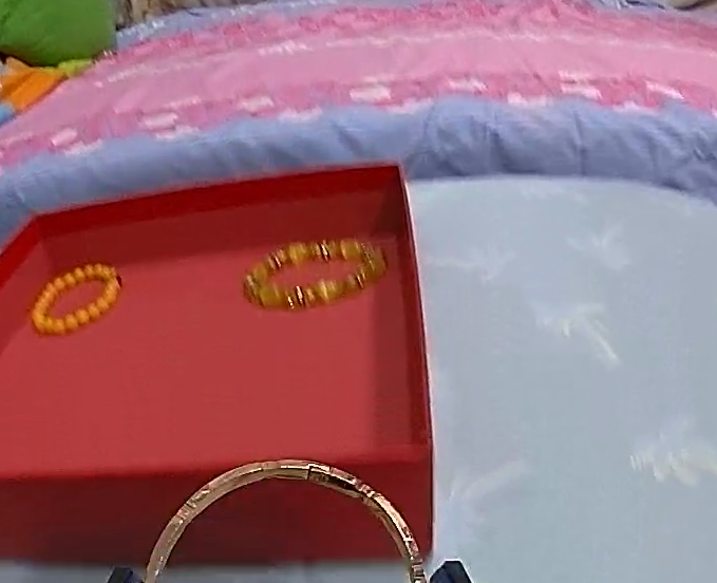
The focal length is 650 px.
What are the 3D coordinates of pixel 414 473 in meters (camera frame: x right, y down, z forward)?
(0.016, 0.050, 0.178)

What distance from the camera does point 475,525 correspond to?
21.3 cm

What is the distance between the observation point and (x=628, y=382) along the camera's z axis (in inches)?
10.52

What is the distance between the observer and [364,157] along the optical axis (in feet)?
1.643

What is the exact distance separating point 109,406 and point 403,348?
141 millimetres

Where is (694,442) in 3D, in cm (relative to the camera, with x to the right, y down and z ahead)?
(13.7, 5.4, 23.5)

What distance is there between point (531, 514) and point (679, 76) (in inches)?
23.49

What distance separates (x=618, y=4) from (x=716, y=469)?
1071 mm

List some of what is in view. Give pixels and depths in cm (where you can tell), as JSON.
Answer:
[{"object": "light blue cloth", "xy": [708, 558], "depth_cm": 18.9}, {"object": "thin rose-gold bangle", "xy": [279, 469]}]

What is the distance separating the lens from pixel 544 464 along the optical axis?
234mm

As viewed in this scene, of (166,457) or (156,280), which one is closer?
(166,457)

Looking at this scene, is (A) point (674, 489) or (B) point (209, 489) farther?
(A) point (674, 489)

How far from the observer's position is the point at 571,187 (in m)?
0.445

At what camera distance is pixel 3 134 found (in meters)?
0.672

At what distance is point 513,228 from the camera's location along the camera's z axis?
1.295ft

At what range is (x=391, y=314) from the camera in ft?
1.074

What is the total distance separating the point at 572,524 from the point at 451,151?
342mm

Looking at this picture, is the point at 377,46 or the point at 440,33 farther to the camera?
the point at 440,33
